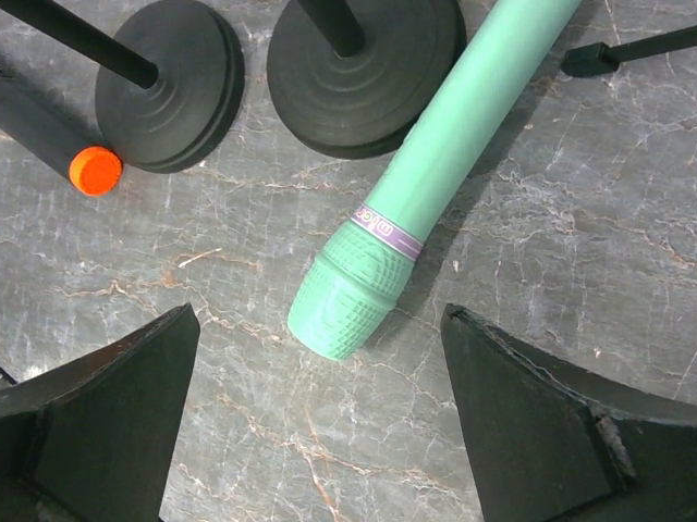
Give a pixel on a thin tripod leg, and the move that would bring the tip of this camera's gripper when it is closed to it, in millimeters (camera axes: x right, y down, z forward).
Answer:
(670,38), offset (130, -101, 34)

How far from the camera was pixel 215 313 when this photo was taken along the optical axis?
283 mm

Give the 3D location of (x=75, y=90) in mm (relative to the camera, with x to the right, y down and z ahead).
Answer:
(-203, -127, 337)

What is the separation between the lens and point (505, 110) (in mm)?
214

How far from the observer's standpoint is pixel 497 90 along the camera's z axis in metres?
0.208

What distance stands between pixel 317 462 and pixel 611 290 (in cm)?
17.0

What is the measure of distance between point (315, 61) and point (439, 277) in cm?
13.2

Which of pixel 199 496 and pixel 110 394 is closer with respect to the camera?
pixel 110 394

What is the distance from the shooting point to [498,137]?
0.767 feet

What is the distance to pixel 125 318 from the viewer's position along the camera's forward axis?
30.7 cm

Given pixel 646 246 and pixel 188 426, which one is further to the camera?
pixel 188 426

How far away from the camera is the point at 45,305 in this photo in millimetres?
335

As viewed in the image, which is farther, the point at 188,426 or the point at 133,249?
the point at 133,249

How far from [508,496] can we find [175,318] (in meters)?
0.092

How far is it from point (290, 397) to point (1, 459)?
212 mm

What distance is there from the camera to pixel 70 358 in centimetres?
32.3

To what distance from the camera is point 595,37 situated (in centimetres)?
22.2

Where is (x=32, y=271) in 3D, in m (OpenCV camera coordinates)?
(-0.240, 0.008, 0.342)
